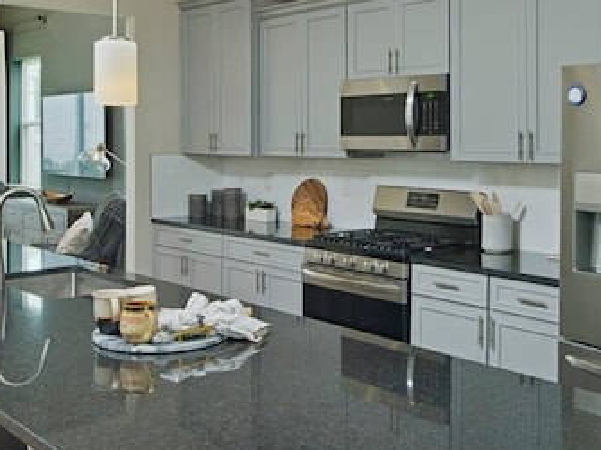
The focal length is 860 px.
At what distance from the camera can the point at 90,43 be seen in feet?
28.1

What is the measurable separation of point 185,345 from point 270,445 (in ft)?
2.28

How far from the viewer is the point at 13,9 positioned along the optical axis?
9801 millimetres

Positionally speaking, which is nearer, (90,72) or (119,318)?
(119,318)

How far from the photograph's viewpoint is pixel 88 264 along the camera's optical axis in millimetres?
3650

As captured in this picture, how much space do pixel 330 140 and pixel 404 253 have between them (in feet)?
3.81

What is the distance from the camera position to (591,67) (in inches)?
124

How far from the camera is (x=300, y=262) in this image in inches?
188

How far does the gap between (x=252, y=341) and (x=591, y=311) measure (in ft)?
5.00

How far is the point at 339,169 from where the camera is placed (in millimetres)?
5360

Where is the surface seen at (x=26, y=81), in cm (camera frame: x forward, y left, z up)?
(982, 313, 163)

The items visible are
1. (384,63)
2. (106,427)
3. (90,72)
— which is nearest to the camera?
(106,427)

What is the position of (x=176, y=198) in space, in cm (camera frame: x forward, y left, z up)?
(607, 88, 19)

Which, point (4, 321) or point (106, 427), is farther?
point (4, 321)

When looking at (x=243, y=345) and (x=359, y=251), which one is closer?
(x=243, y=345)

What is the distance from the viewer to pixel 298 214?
5.48 metres

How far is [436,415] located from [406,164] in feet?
11.0

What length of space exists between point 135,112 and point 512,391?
14.7ft

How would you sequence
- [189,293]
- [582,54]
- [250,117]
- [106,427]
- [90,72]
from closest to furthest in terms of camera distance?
[106,427]
[189,293]
[582,54]
[250,117]
[90,72]

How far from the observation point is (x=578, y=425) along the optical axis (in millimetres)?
1605

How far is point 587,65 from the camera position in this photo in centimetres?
315

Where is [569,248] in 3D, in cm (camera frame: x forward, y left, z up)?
(323, -101, -9)

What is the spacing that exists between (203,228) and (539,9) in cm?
254
